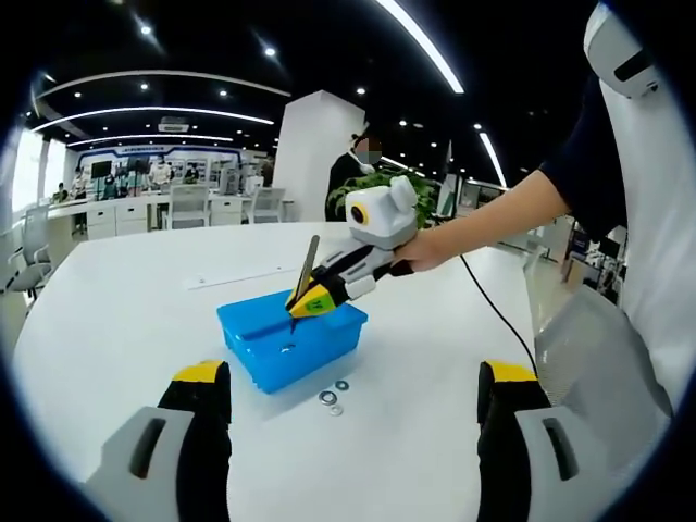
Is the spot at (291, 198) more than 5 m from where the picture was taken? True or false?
False

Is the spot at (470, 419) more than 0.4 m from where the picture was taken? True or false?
False

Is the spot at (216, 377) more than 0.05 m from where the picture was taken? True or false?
True

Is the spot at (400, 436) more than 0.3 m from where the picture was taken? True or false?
False

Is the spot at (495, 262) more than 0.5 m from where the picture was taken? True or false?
True

